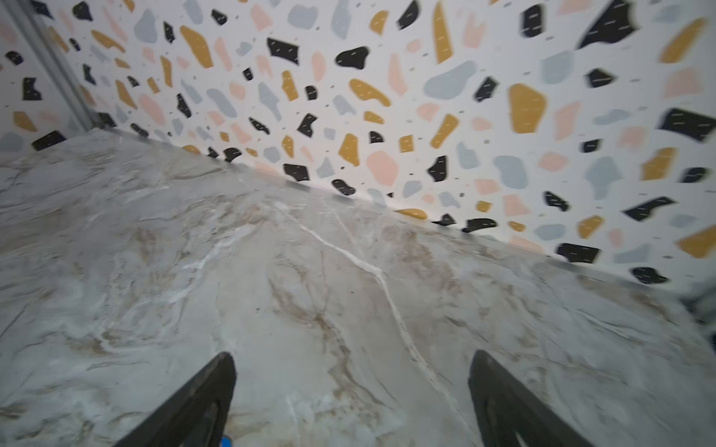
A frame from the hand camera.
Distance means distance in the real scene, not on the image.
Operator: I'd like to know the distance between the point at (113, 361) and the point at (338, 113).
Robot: Close to 39.7 cm.
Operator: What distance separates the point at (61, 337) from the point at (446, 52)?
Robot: Close to 52.7 cm.
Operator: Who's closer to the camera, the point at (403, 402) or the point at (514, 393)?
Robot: Closer: the point at (514, 393)
